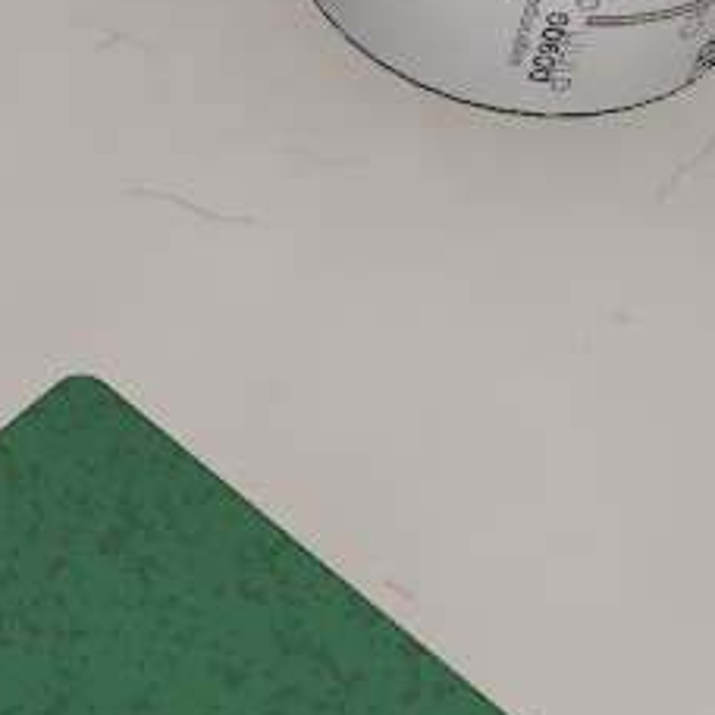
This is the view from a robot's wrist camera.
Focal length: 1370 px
The estimated depth of the spot at (318, 578) from the camera is 0.147 m.
The distance from the camera to the spot at (352, 556) comes out to 0.192 m.
The distance from the camera to the spot at (421, 704) comes out to 0.140 m.
The spot at (10, 26) is at a depth of 0.241 m.
The camera is separated from the spot at (349, 340) by 0.212 m.
The range from the camera to the spot at (509, 456) is 0.204 m.
